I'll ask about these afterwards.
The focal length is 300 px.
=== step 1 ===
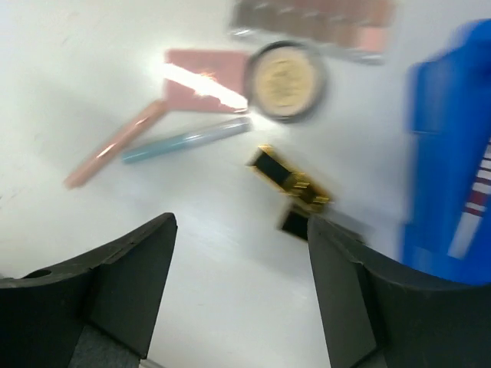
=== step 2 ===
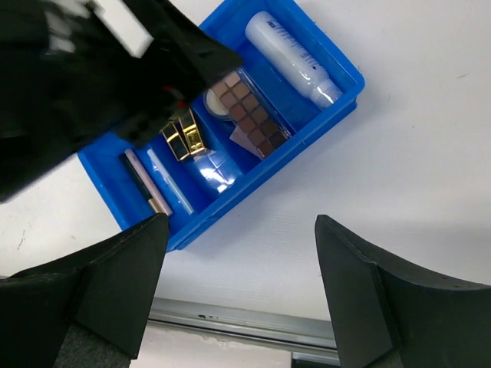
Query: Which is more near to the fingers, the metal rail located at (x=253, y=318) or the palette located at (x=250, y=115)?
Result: The palette
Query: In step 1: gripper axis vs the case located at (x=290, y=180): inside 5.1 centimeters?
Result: No
